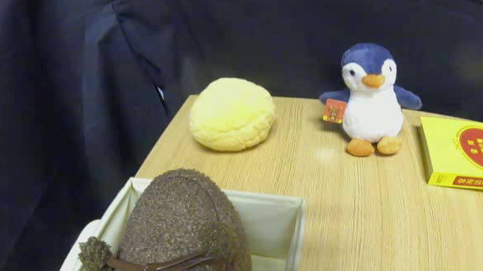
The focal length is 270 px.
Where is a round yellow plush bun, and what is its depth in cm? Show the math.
Position in the image: (232, 113)
Edge pixels: (188, 115), (275, 115)
Size in the image = 275 - 188 = 87 px
Physical size: about 16.0 cm
Distance = focal length * physical size / size in the image = 270 * 16.0 / 87 = 49.7 cm
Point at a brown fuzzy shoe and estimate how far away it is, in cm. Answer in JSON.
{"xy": [180, 249], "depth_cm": 13.6}
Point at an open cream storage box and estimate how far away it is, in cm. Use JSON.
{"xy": [278, 228], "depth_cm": 27.2}
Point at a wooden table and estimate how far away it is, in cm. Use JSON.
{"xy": [439, 261], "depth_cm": 30.2}
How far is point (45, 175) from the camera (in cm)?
62.1
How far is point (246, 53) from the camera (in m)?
0.70
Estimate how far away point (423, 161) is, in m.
0.44
